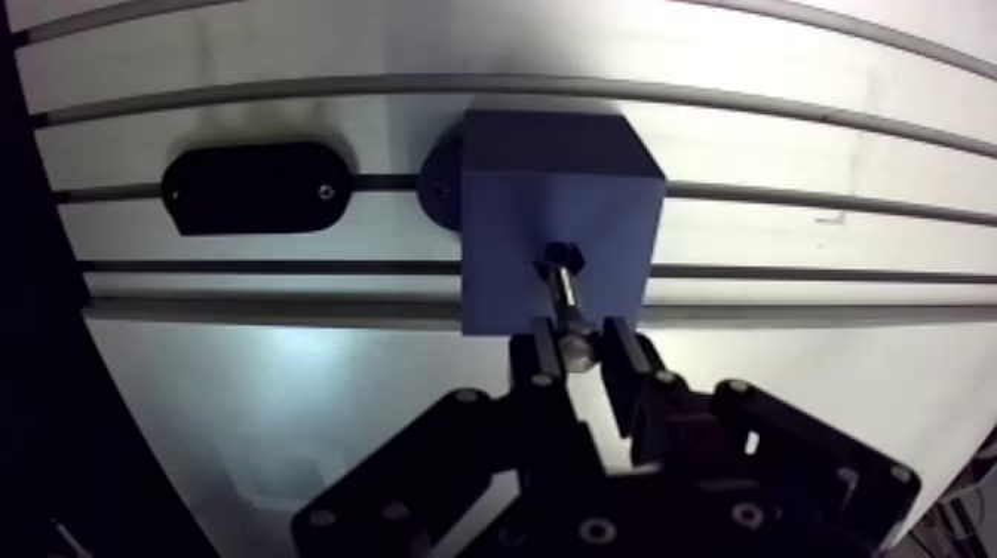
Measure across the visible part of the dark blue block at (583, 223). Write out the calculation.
Physical span ≈ 7.3 cm
Edge pixels: (463, 223), (657, 223)
Span in pixels = 657 - 463 = 194 px
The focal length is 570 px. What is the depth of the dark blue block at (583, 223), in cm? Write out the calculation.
Distance from the camera = focal length × physical span / span in pixels = 570 × 7.3 / 194 = 21.4 cm
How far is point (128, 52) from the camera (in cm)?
22.6
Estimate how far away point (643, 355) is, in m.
0.15
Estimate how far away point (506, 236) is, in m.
0.21
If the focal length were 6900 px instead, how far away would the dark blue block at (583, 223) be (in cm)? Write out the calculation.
Distance from the camera = focal length × physical span / span in pixels = 6900 × 7.3 / 194 = 259.6 cm
